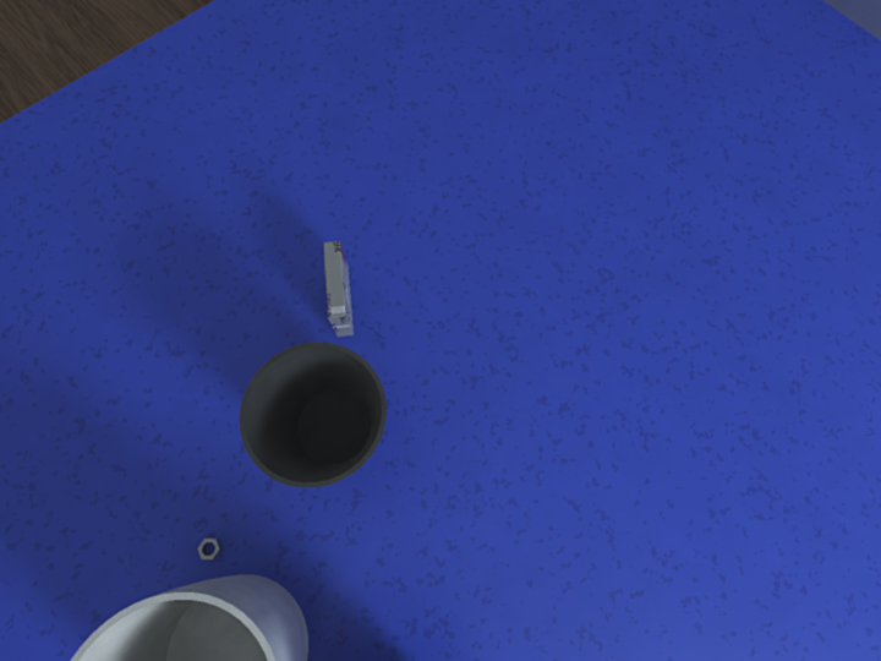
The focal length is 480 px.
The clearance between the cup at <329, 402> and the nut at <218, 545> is 7.6 cm.
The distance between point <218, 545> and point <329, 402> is 12.1 cm.
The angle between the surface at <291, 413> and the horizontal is 80°.
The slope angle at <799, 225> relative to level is 0°.
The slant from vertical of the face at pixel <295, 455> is 10°.
